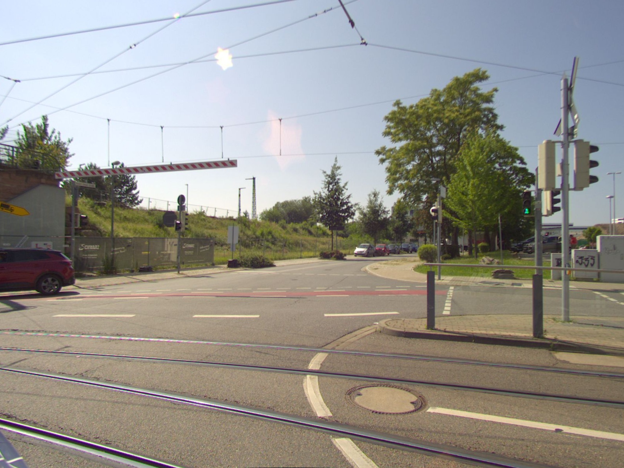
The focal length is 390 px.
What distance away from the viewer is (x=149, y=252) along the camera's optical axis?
22.9 metres

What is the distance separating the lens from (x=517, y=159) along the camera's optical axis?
44.3 m

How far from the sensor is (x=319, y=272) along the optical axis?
21.8 metres

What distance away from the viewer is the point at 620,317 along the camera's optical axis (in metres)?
7.56

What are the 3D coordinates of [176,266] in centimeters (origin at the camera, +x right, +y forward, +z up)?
(-896, 2523, -209)

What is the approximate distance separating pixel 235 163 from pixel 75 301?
6.43 m

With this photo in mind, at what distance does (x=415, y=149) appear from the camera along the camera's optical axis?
29447mm

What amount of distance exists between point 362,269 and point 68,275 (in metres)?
16.1

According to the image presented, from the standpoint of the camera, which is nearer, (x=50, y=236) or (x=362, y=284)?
(x=362, y=284)

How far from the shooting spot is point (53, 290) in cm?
1272

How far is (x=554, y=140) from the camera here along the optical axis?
23.8 ft

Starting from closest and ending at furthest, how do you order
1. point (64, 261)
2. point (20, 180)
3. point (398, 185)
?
point (64, 261) → point (20, 180) → point (398, 185)

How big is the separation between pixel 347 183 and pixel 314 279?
25.4 m

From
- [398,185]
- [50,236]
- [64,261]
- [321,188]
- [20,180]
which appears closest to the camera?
[64,261]

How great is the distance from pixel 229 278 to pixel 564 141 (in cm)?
1513

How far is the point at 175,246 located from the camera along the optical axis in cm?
2467

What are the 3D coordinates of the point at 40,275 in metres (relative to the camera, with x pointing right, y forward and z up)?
(-8.99, 12.42, -1.32)

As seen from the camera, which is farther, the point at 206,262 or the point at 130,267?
the point at 206,262

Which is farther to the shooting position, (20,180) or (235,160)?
(20,180)

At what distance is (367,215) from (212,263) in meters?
29.4

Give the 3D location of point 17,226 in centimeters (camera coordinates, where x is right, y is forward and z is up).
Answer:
(-1551, 1970, 41)

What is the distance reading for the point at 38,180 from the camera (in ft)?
68.6

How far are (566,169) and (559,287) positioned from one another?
7.16m
